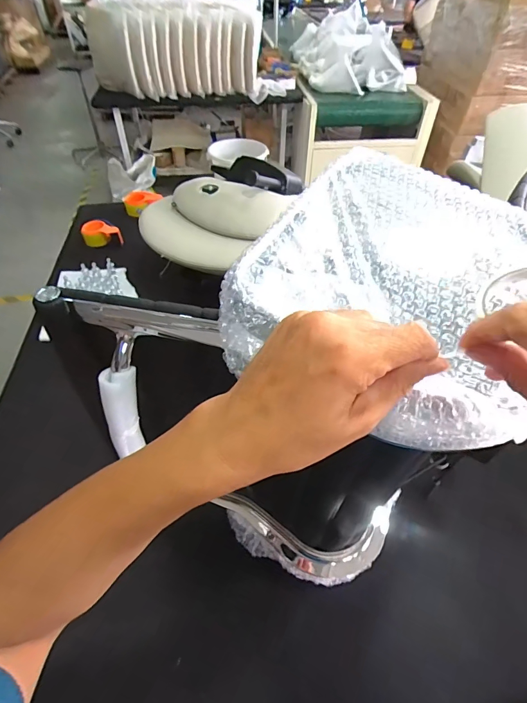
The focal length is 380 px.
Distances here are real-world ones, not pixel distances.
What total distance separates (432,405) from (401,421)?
0.86 inches

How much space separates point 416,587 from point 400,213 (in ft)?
2.06

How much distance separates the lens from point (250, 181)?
103.1 centimetres

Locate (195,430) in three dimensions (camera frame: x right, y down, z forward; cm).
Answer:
(-4.3, 5.0, 23.9)

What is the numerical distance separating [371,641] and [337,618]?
0.06 metres

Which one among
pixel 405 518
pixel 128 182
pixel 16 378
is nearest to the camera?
pixel 405 518

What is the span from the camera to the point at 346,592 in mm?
644

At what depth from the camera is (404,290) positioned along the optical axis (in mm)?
325

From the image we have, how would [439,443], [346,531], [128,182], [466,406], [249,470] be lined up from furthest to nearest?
[128,182] → [346,531] → [439,443] → [466,406] → [249,470]

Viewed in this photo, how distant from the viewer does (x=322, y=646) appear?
0.61 meters

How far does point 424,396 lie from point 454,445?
74 mm

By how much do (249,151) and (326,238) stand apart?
8.525 ft

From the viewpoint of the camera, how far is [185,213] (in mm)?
1092

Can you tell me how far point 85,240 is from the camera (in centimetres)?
128.9

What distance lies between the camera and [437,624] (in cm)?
65.1

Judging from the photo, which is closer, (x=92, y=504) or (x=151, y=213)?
(x=92, y=504)

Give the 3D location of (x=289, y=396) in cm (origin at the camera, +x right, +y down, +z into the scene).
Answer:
(1.4, 2.5, 20.5)

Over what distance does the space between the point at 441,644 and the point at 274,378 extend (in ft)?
2.32

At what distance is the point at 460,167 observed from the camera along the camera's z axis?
138.6 centimetres

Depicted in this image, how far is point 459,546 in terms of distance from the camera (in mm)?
702

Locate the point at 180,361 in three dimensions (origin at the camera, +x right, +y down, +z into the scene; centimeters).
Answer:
(-10.1, 1.2, 46.0)

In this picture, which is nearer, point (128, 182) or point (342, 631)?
point (342, 631)

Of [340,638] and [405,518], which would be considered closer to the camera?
[340,638]
